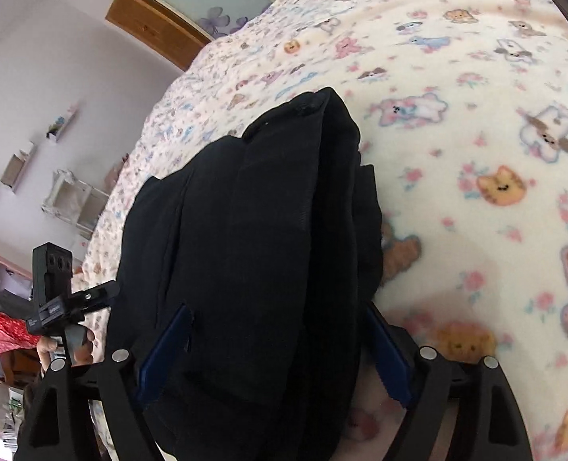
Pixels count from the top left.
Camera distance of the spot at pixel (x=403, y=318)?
8.1 cm
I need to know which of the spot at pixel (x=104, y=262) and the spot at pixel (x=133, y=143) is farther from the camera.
The spot at pixel (x=133, y=143)
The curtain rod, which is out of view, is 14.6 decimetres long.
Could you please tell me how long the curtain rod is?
14.6 decimetres
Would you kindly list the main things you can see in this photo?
I can see a folded black cloth item, a patterned sheet, dark gripper jaws, and a hand holding a black device in the background.
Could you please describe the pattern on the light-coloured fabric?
It is printed with small cartoon animals and pink flowers.
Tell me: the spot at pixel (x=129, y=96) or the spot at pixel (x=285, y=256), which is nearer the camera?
The spot at pixel (x=285, y=256)
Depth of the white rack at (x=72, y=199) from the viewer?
149.7 cm
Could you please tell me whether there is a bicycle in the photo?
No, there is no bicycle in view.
